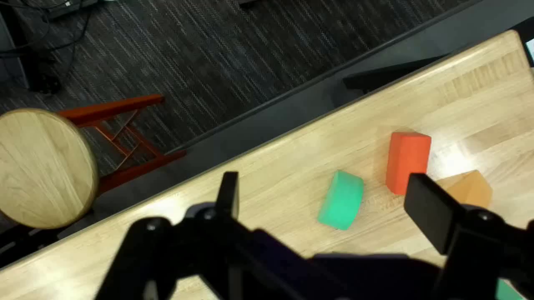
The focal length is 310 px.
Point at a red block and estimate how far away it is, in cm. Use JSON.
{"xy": [408, 160], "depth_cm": 37.9}
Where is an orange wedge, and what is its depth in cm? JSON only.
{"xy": [471, 189], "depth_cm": 39.9}
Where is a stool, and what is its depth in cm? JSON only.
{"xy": [46, 167], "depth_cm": 80.5}
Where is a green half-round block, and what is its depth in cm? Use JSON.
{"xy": [342, 201], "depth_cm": 39.6}
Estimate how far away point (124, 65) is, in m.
1.423
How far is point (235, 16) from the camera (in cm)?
135.8
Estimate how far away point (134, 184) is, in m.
1.498
